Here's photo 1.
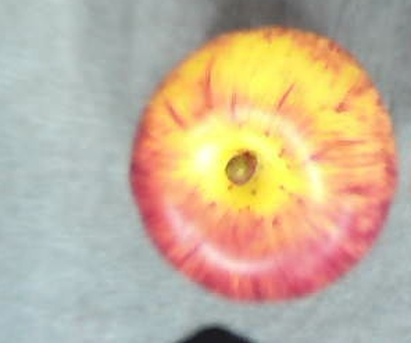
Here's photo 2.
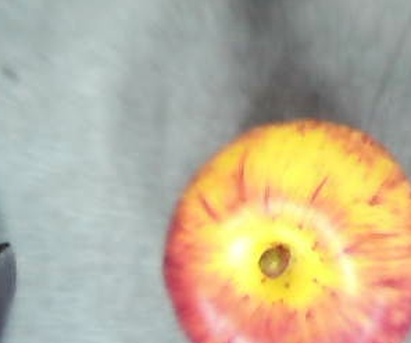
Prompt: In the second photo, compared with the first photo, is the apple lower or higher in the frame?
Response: lower

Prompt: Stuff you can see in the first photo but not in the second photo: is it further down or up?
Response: down

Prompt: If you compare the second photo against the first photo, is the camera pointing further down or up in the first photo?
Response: down

